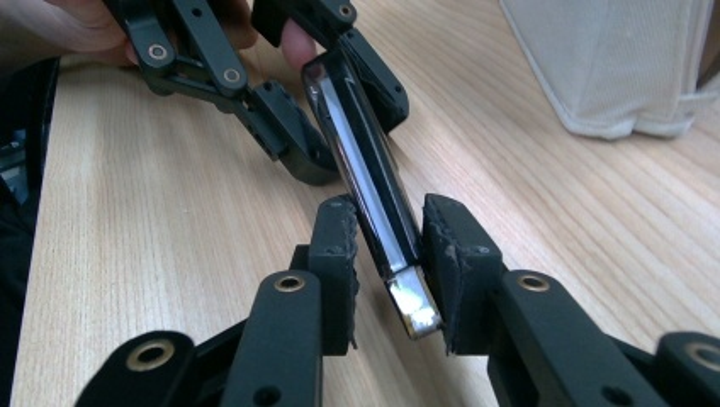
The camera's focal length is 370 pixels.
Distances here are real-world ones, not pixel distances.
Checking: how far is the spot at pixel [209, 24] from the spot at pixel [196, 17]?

My estimate is 0.2 inches.

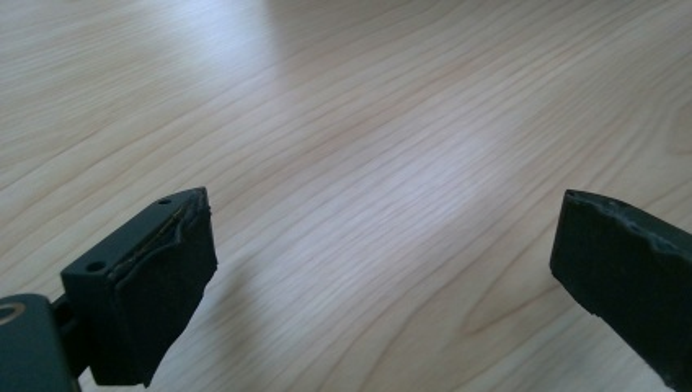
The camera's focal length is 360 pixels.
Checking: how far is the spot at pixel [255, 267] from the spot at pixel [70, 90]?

My estimate is 4.4 inches.

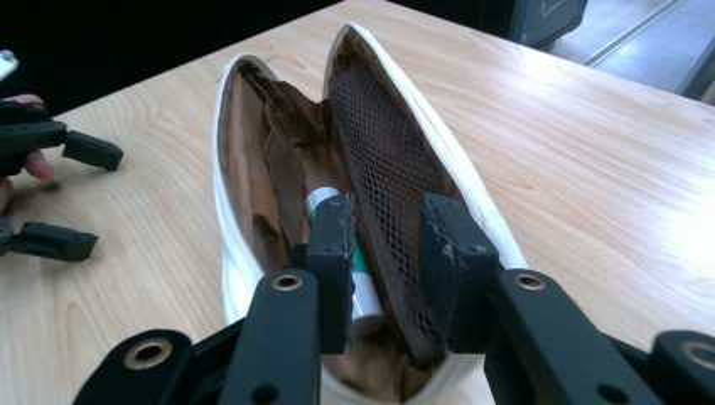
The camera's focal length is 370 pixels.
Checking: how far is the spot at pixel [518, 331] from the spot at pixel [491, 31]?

My estimate is 56.0 inches.

